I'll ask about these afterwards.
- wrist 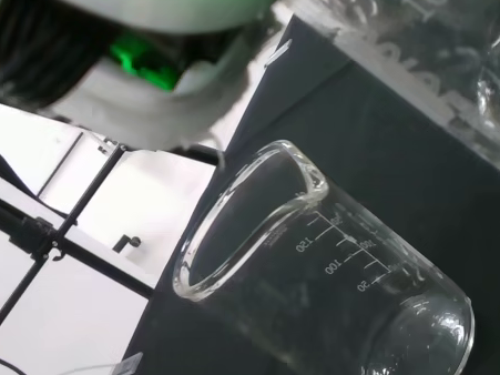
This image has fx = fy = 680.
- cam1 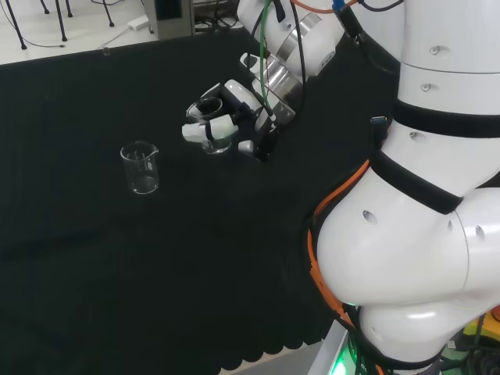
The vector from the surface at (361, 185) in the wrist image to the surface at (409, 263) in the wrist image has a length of 15.6 centimetres.
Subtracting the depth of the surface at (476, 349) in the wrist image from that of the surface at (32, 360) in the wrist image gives 126.3 centimetres.
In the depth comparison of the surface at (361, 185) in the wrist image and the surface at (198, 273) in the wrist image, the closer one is the surface at (198, 273) in the wrist image.
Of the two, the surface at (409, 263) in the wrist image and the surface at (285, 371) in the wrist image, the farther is the surface at (285, 371) in the wrist image.
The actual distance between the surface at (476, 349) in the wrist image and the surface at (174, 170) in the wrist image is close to 365.2 centimetres.
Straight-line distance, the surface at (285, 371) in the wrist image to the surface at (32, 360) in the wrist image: 129.5 centimetres.
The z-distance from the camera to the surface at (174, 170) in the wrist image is 385.7 centimetres.
